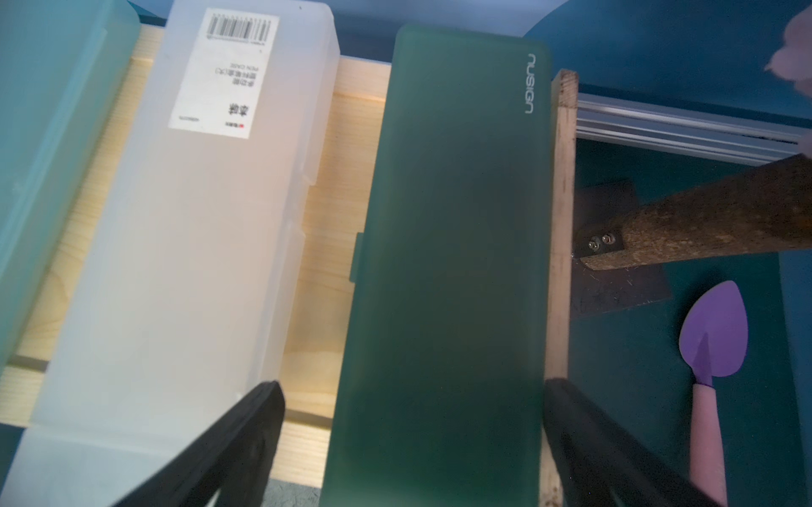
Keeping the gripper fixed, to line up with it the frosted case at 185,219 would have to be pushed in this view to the right.
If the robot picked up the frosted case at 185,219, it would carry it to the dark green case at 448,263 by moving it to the right in the frame.
